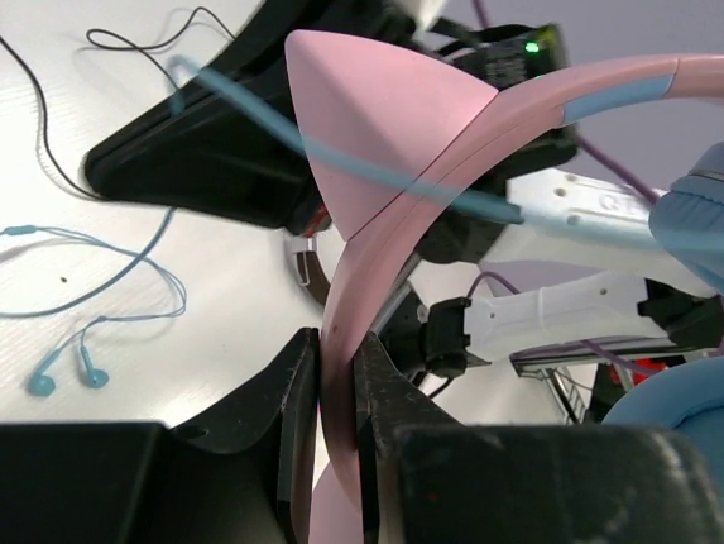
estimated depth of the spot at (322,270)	22.5 in
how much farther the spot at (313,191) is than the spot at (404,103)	4.2 in
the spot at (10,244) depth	14.8 in
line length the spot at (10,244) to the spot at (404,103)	15.2 in
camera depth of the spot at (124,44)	19.1 in
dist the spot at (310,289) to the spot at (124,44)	12.3 in
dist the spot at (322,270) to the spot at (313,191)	14.1 in
